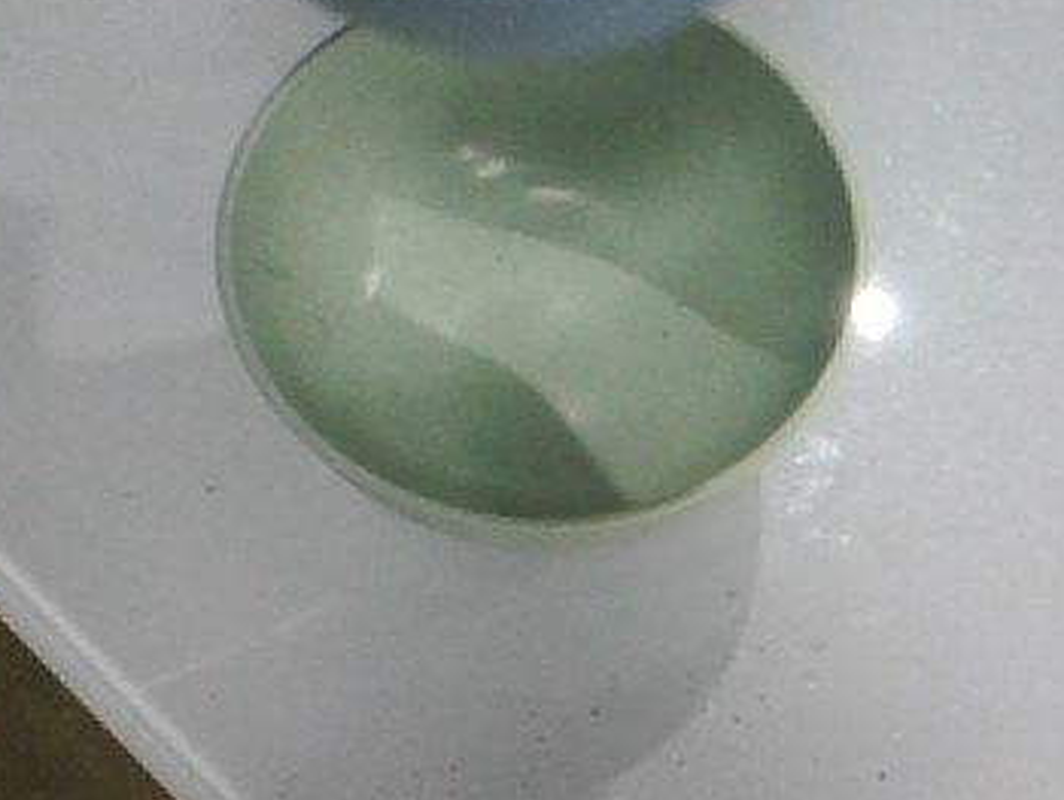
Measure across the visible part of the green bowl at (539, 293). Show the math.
True size ≈ 12.6 cm
Edge pixels: (223, 287), (852, 270)
Size in the image = √((852 - 223)² + (287 - 270)²) = 629 px
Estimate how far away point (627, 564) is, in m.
0.346
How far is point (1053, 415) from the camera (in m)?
0.368
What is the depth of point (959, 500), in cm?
35.8
